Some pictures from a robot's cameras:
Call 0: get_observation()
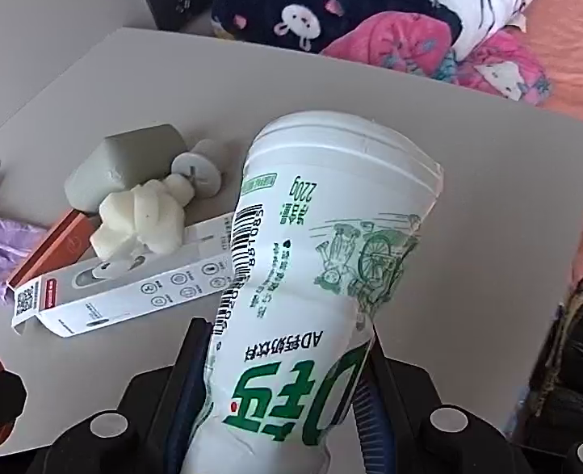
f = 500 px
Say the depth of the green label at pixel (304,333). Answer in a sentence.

The green label at pixel (304,333) lies at roughly 8.9 centimetres from the camera.

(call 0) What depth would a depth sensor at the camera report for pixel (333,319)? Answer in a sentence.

From the look of it, pixel (333,319) is 9.1 centimetres from the camera.

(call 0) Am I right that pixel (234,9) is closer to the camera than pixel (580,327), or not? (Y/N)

N

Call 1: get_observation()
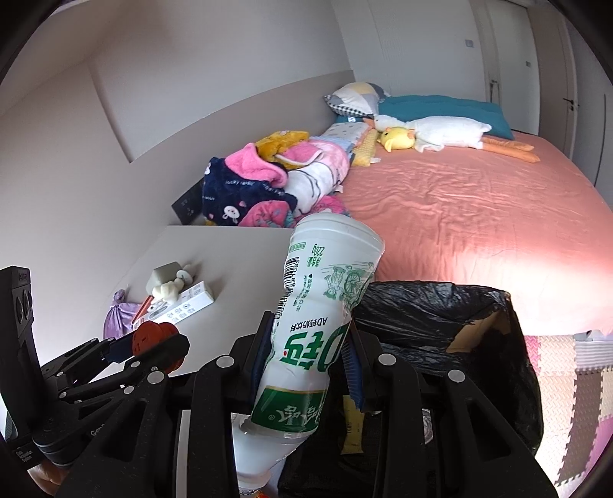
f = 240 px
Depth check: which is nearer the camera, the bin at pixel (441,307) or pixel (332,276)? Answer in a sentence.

Out of the bin at pixel (441,307) and pixel (332,276), closest to the camera is pixel (332,276).

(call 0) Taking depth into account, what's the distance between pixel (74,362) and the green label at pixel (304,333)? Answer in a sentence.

Between pixel (74,362) and the green label at pixel (304,333), the distance is 21.0 centimetres.

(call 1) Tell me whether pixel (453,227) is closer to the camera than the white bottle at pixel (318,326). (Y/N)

N

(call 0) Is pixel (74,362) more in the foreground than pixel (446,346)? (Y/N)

N

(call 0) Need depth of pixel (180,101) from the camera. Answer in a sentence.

Measured from the camera, pixel (180,101) is 38.2 centimetres away.

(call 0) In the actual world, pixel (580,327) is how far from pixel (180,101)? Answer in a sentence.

Pixel (580,327) and pixel (180,101) sit about 36.8 centimetres from each other.

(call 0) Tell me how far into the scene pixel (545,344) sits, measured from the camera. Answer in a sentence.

Pixel (545,344) appears at a camera distance of 20.8 centimetres.

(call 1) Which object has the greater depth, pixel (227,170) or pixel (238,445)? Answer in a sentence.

Checking pixel (227,170) against pixel (238,445), the farther from the camera turns out to be pixel (227,170).

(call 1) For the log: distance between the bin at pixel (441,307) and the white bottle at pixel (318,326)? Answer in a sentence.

As the crow flies, the bin at pixel (441,307) to the white bottle at pixel (318,326) is 36.2 centimetres.

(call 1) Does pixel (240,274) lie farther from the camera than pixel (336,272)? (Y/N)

Y

